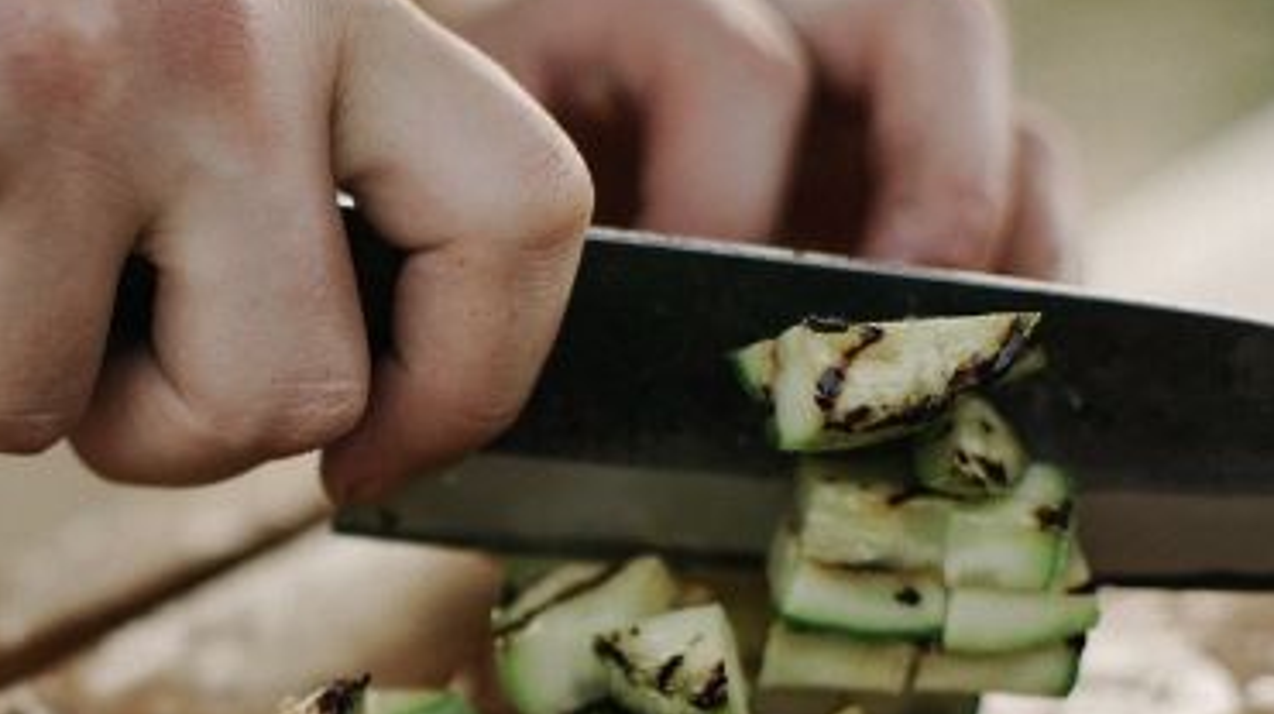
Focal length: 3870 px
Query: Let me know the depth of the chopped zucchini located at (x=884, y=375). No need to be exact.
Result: about 42 cm
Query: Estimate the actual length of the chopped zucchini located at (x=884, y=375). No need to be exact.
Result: about 3 cm
